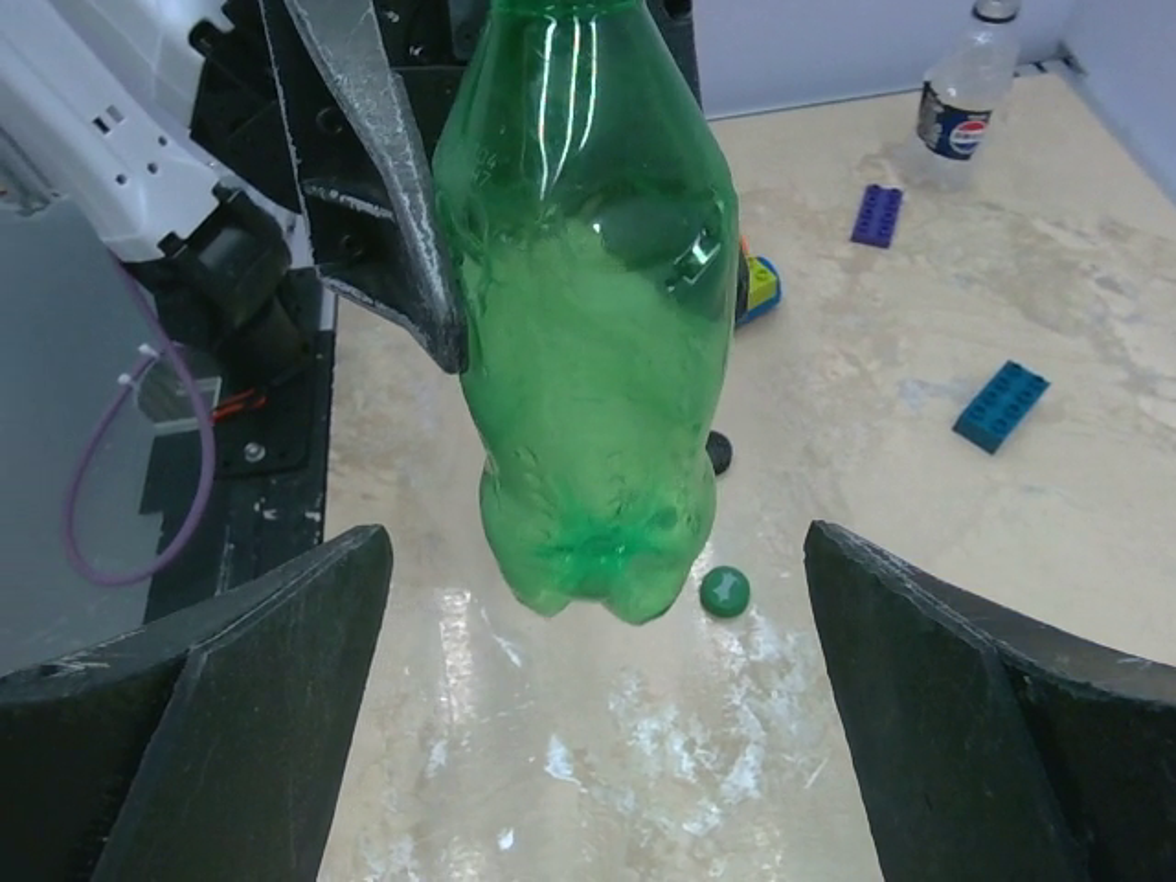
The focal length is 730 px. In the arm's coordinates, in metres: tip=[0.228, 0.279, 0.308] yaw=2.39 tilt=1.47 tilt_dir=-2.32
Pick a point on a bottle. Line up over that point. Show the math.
Bottle: at (590, 206)
Spot straight below the gripper: (600, 573)
Offset right in the image: about 0.003 m
Offset up in the image: about 0.029 m
Image right, in the arm's axes = (cos(yaw), sin(yaw)) = (cos(2.39), sin(2.39)) = (-0.731, 0.683)
Image up, in the arm's axes = (-sin(yaw), cos(yaw)) = (-0.683, -0.731)
Move = offset right * image right + offset up * image up = 0.003 * (-0.731, 0.683) + 0.029 * (-0.683, -0.731) = (-0.022, -0.019) m
Target = tip + move = (0.228, 0.279) + (-0.022, -0.019) = (0.206, 0.260) m
Distance to move = sqrt((-0.022)^2 + (-0.019)^2) = 0.029 m
Lined up before the move (within 0.02 m)? 0.029 >= 0.02, so no
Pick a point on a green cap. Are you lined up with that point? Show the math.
Green cap: at (724, 592)
Spot straight below the gripper: (600, 573)
Offset right in the image: about 0.058 m
Offset up in the image: about 0.103 m (as if seen from straight overhead; perspective puts the point's pixel below the landing spot)
Image right, in the arm's axes = (cos(yaw), sin(yaw)) = (cos(2.39), sin(2.39)) = (-0.731, 0.683)
Image up, in the arm's axes = (-sin(yaw), cos(yaw)) = (-0.683, -0.731)
Move = offset right * image right + offset up * image up = 0.058 * (-0.731, 0.683) + 0.103 * (-0.683, -0.731) = (-0.113, -0.036) m
Target = tip + move = (0.228, 0.279) + (-0.113, -0.036) = (0.115, 0.243) m
Distance to move = sqrt((-0.113)^2 + (-0.036)^2) = 0.119 m
Lined up (within 0.02 m)? 0.119 >= 0.02, so no
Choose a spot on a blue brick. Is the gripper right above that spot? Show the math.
Blue brick: at (1015, 390)
Spot straight below the gripper: (600, 573)
Offset right in the image: about 0.265 m
Offset up in the image: about 0.238 m
Image right, in the arm's axes = (cos(yaw), sin(yaw)) = (cos(2.39), sin(2.39)) = (-0.731, 0.683)
Image up, in the arm's axes = (-sin(yaw), cos(yaw)) = (-0.683, -0.731)
Move = offset right * image right + offset up * image up = 0.265 * (-0.731, 0.683) + 0.238 * (-0.683, -0.731) = (-0.356, 0.007) m
Target = tip + move = (0.228, 0.279) + (-0.356, 0.007) = (-0.128, 0.286) m
Distance to move = sqrt((-0.356)^2 + 0.007^2) = 0.356 m
Lined up (within 0.02 m)? 0.356 >= 0.02, so no
